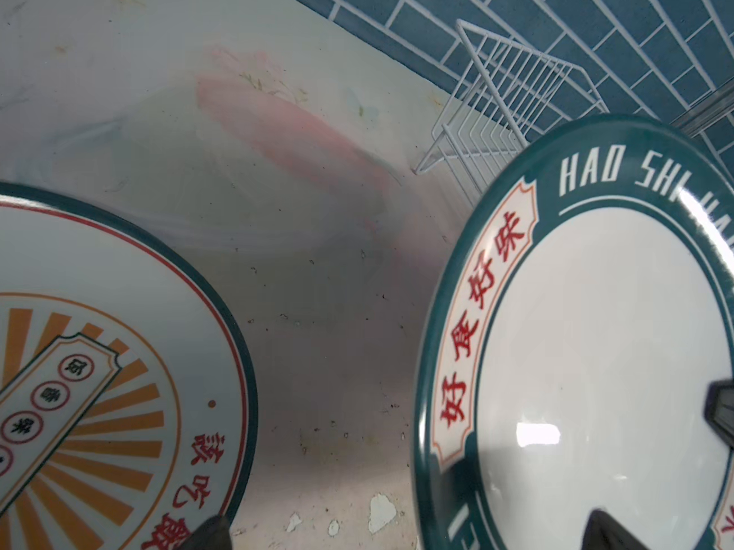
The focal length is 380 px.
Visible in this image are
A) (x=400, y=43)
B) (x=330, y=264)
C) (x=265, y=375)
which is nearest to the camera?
(x=265, y=375)

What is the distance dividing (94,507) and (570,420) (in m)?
0.178

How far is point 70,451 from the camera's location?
0.504 ft

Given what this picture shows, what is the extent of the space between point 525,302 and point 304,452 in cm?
16.0

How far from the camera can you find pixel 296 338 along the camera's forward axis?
24.5cm

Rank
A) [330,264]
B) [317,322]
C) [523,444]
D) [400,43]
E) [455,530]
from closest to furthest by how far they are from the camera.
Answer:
[455,530] < [523,444] < [317,322] < [330,264] < [400,43]

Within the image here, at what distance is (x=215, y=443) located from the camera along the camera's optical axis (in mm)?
169

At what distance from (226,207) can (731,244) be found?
0.896 ft

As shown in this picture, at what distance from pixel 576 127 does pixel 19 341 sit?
0.701ft

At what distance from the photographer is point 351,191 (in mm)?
335

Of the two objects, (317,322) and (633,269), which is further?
(317,322)

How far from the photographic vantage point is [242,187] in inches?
10.96

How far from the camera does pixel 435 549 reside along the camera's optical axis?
0.243 feet

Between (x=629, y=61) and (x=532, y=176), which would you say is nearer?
(x=532, y=176)

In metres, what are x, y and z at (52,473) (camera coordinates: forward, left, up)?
(0.149, 0.117, -0.070)

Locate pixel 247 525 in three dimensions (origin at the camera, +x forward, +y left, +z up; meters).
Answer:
(0.184, 0.058, -0.116)

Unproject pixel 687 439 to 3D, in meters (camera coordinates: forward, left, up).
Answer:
(0.139, -0.133, -0.063)

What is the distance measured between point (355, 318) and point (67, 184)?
0.175 m

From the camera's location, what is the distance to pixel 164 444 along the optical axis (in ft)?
0.541

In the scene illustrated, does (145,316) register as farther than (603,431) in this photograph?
Yes

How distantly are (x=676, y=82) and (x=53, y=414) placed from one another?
34.01 inches

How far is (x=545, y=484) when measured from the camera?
0.108 metres

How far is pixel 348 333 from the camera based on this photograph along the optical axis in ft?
0.875
